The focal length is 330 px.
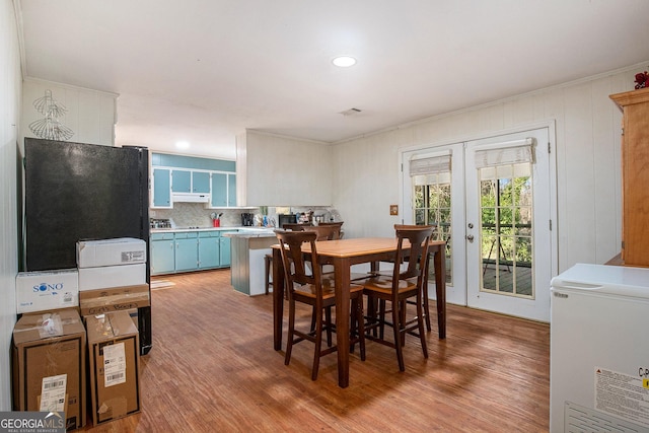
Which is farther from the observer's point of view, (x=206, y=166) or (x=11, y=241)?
(x=206, y=166)

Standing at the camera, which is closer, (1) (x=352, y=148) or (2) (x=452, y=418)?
(2) (x=452, y=418)

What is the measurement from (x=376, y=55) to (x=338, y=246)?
1586mm

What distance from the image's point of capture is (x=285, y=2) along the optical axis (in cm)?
203

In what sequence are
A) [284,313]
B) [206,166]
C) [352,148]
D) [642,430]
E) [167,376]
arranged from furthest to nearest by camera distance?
[206,166]
[352,148]
[284,313]
[167,376]
[642,430]

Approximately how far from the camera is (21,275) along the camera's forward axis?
6.84 feet

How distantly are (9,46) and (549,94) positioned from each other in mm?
4346

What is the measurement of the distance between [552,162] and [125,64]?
4122 mm

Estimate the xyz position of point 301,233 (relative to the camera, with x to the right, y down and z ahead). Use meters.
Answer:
(-0.16, 0.12, 2.31)

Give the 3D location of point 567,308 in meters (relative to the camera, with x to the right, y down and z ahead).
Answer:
(1.16, 0.44, 1.60)

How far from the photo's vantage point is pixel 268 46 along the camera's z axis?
2543mm

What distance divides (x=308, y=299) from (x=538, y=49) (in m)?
2.63

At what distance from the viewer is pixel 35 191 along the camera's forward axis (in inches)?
93.9

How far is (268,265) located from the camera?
16.3 feet

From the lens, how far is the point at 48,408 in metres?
1.77

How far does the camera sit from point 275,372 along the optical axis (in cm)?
249

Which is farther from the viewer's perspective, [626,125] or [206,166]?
[206,166]

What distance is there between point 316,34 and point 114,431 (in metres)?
2.76

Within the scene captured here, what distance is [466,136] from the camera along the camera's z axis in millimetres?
4086

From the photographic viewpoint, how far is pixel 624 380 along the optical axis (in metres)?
1.45

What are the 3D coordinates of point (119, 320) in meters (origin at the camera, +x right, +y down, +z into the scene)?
(-1.32, 0.67, 2.16)

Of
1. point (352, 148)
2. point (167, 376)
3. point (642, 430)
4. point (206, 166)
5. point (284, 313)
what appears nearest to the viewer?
point (642, 430)

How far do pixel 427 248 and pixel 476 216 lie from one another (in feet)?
5.54
